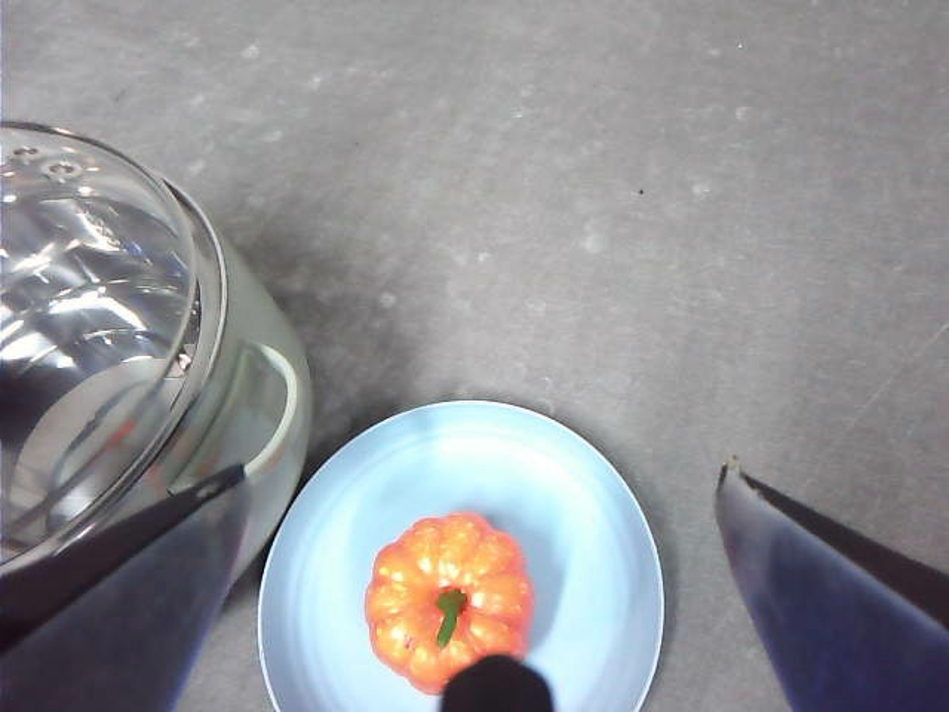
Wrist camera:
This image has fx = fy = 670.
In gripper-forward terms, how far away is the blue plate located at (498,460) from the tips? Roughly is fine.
22 centimetres.
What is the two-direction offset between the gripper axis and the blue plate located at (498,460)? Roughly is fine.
Right 1 centimetre, down 12 centimetres.
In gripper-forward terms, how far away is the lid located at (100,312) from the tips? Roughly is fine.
27 centimetres.
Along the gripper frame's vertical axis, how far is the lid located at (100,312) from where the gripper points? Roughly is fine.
The gripper should go 5 centimetres down.
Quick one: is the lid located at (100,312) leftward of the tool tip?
Yes.
